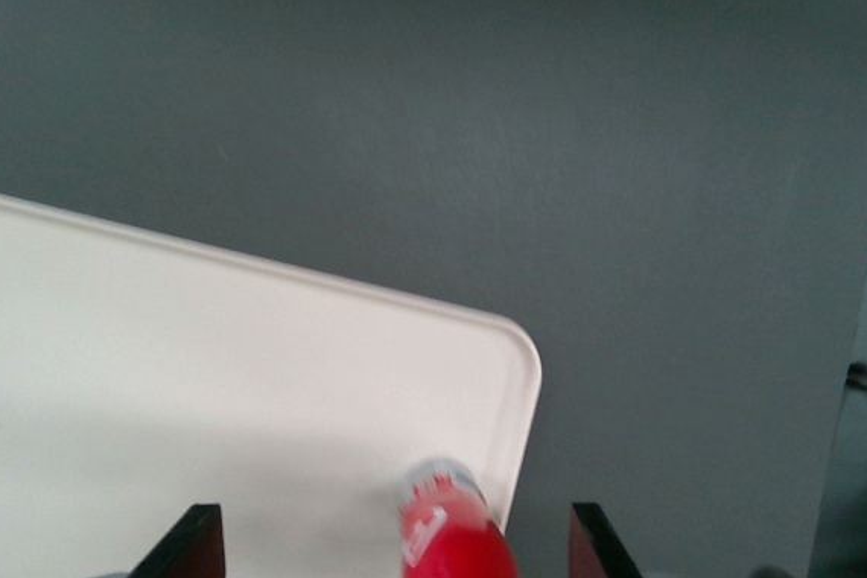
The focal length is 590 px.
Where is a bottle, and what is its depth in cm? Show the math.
Pixel: (458, 563)
Edge pixels: (402, 577), (514, 565)
Span in pixels = sqrt((514 - 402)^2 + (577 - 565)^2) = 113 px
True span ≈ 4.6 cm
Depth = focal length * true span / span in pixels = 590 * 4.6 / 113 = 24.0 cm
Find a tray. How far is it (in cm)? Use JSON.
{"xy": [163, 359], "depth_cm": 33.7}
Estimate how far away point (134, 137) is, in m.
0.329
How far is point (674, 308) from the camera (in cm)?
36.2
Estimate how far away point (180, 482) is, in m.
0.340
